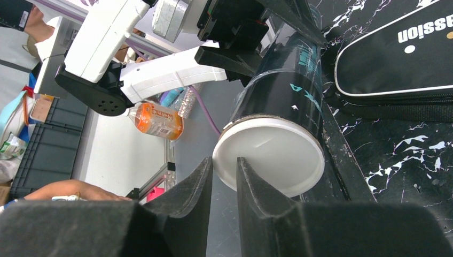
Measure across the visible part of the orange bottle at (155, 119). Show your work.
Real size ≈ 10.3 cm
Endpoints: (151, 135), (159, 105)
Size in the image = √((159 - 151)² + (135 - 105)²) = 31 px
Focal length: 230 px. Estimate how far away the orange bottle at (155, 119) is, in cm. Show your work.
Distance = focal length · real size / size in the image = 230 · 10.3 / 31 = 76.4 cm
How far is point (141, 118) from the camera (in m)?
0.733
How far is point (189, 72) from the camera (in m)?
0.415
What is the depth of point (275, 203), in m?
0.076
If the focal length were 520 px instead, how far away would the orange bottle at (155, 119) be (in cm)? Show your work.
Distance = focal length · real size / size in the image = 520 · 10.3 / 31 = 172.8 cm
